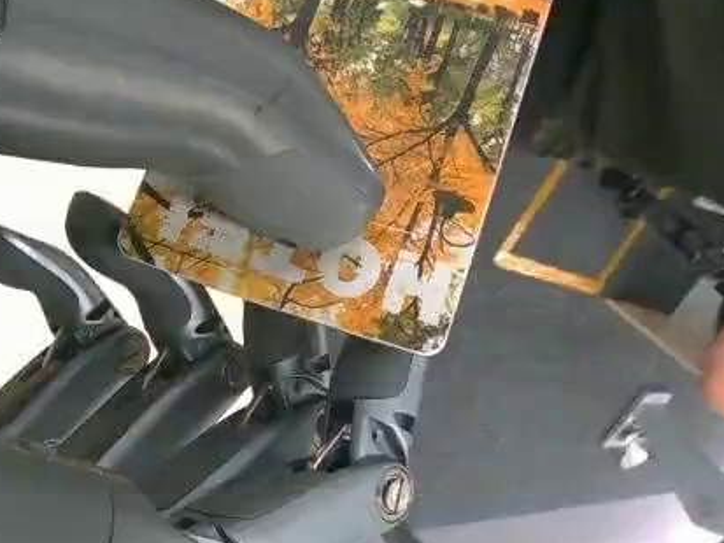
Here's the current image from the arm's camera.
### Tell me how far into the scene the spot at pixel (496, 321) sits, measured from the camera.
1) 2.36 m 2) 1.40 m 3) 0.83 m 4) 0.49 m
1

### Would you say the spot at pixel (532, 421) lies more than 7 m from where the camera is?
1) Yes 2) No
2

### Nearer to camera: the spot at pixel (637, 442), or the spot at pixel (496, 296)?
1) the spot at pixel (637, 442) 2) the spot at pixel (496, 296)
2

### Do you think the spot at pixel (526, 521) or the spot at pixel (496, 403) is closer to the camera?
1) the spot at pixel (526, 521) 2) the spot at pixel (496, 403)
2

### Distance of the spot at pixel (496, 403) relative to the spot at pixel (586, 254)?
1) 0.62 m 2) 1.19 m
1

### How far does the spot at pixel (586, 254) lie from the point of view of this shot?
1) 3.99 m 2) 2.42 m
2

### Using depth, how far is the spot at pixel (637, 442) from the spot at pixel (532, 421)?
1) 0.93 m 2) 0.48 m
1

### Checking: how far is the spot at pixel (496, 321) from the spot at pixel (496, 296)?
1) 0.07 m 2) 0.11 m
2

